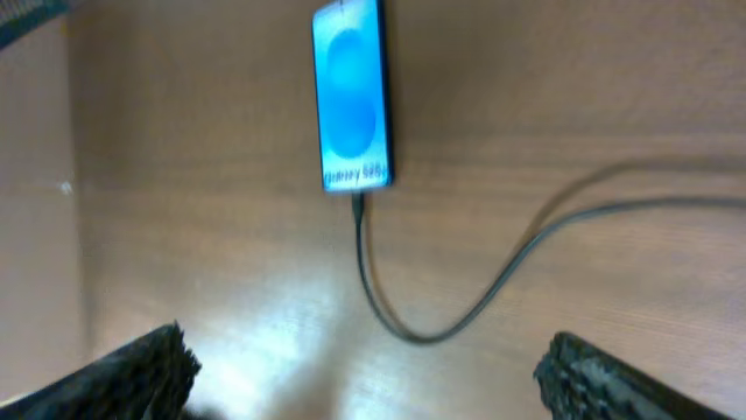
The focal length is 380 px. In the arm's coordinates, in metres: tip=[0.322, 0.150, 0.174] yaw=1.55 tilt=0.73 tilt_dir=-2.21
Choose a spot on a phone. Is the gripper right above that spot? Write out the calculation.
Phone: at (351, 65)
Spot straight below the gripper: (537, 257)
Error right in the picture ~ -0.145 m
Error up in the picture ~ 0.147 m
Picture right, in the arm's axes = (cos(yaw), sin(yaw)) = (cos(1.55), sin(1.55)) = (0.021, 1.000)
Picture up, in the arm's axes = (-sin(yaw), cos(yaw)) = (-1.000, 0.021)
Move = error right * picture right + error up * picture up = -0.145 * (0.021, 1.000) + 0.147 * (-1.000, 0.021) = (-0.150, -0.142) m
Target = tip + move = (0.322, 0.150) + (-0.150, -0.142) = (0.172, 0.008) m
Length of the move = sqrt((-0.150)**2 + (-0.142)**2) = 0.207 m
Lined up (within 0.02 m)? 0.207 >= 0.02, so no
